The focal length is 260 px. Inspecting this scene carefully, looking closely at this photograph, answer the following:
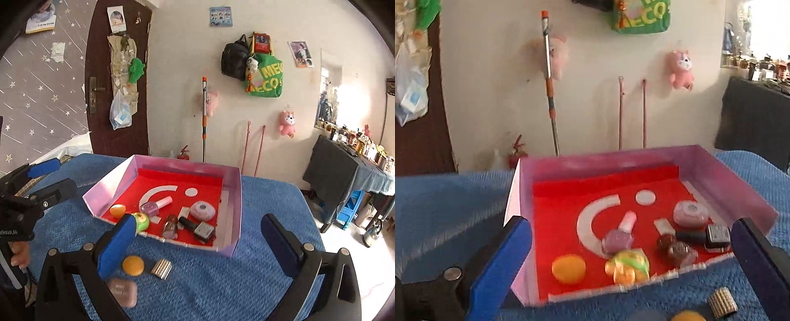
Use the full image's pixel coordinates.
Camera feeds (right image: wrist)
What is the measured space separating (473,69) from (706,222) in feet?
4.621

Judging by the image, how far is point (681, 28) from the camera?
133.4 centimetres

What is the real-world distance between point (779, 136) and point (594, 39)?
45.59 inches

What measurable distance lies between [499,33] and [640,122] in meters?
0.999

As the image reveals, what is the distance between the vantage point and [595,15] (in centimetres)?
124.7

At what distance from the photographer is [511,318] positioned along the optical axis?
0.742 feet

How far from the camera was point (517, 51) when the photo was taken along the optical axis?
1286 mm

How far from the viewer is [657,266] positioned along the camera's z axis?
0.943 feet

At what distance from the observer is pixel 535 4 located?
1.177 metres

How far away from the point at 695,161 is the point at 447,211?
1.466 ft

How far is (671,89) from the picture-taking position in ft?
4.926

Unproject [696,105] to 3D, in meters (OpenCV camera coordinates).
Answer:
(0.679, -0.364, 1.574)

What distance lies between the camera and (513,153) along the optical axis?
146.6cm

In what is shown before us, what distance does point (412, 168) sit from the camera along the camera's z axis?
3.177ft

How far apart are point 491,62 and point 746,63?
161.0 centimetres

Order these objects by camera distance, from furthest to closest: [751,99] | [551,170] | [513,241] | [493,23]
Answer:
[751,99] → [493,23] → [551,170] → [513,241]

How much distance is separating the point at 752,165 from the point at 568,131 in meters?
1.166

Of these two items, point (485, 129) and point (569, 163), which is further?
point (485, 129)

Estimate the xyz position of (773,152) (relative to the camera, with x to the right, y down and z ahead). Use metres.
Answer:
(1.003, -0.036, 1.186)

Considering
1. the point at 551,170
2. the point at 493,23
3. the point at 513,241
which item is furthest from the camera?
the point at 493,23

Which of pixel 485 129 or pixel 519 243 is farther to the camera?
pixel 485 129

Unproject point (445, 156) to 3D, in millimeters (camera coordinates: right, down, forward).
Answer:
(-883, -16, 1363)
